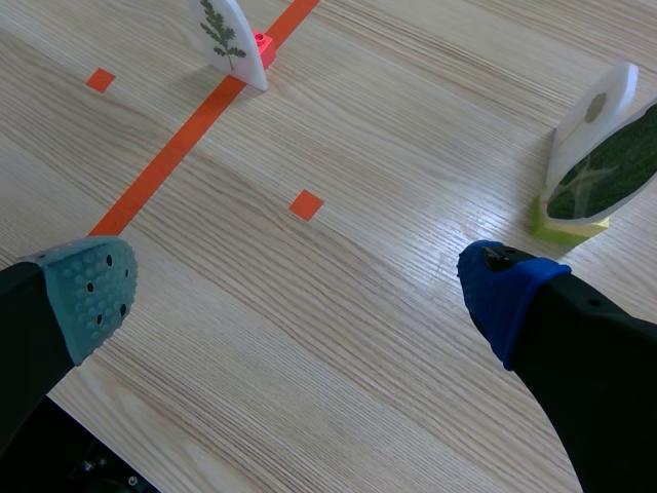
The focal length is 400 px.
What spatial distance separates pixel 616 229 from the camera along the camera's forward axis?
0.299 m

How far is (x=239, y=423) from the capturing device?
265 millimetres

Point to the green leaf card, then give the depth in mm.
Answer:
(605, 163), 221 mm

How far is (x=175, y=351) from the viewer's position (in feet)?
0.915

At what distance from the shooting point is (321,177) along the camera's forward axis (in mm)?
317

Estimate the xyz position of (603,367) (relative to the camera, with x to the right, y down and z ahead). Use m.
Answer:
(0.047, 0.021, 0.069)

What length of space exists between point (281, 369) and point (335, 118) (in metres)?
0.202

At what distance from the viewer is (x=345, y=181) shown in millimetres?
316

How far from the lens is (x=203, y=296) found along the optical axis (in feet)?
0.952

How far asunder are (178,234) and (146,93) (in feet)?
0.445

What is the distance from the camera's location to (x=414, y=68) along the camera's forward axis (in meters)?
0.347

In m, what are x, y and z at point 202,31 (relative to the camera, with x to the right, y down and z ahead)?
(-0.102, -0.164, 0.306)

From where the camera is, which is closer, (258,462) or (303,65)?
(258,462)

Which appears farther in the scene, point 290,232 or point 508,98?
point 508,98

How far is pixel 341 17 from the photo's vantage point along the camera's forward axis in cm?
36.5

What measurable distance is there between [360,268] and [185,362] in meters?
0.139

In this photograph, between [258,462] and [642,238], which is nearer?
[258,462]

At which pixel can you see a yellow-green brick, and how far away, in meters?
(564, 223), 0.259 meters

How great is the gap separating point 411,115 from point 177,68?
209mm
